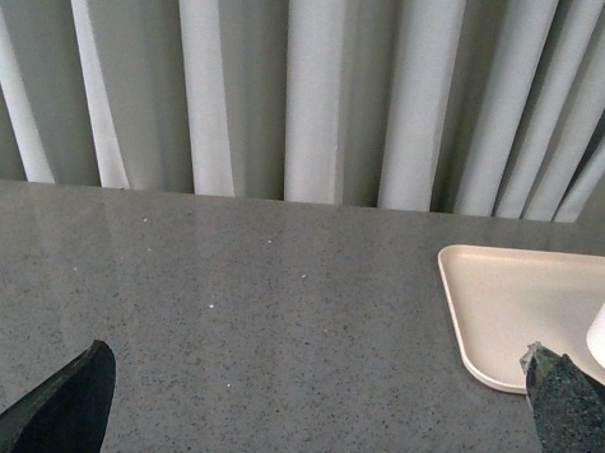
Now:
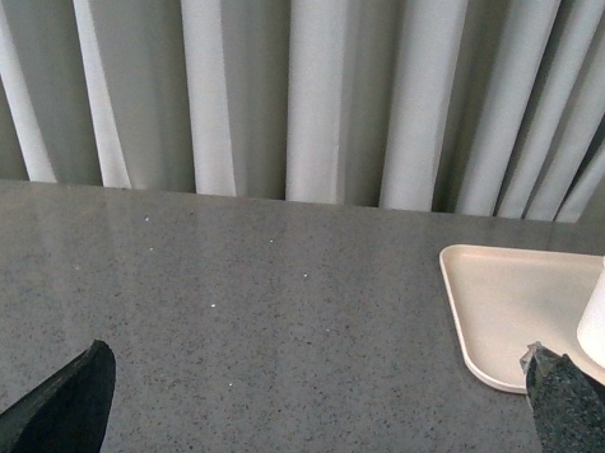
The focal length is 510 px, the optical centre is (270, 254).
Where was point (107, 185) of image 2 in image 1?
[105, 185]
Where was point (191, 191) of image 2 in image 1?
[190, 192]
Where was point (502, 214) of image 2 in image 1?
[500, 214]
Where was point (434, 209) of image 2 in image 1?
[433, 209]
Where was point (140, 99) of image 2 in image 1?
[138, 100]
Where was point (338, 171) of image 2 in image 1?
[336, 171]
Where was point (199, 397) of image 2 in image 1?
[197, 398]
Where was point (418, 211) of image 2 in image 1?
[416, 212]
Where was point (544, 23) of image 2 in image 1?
[542, 23]
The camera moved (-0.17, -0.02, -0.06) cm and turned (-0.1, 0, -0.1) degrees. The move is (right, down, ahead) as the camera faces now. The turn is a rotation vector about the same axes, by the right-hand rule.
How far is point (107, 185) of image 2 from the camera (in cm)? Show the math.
In image 1: (105, 185)
Lens distortion: small
With the camera's turn undone = (105, 185) rotated by (0.1, 0, 0.1) degrees = (105, 184)
Disparity in x = 105 - 107 = -2 px, too small to triangulate
Depth ≈ 75.6 cm
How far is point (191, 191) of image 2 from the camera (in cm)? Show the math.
In image 1: (190, 192)
Lens distortion: small
With the camera's turn undone = (190, 192) rotated by (0.1, 0, 0.1) degrees = (190, 191)
Disparity in x = 190 - 191 = -1 px, too small to triangulate
Depth ≈ 77.2 cm
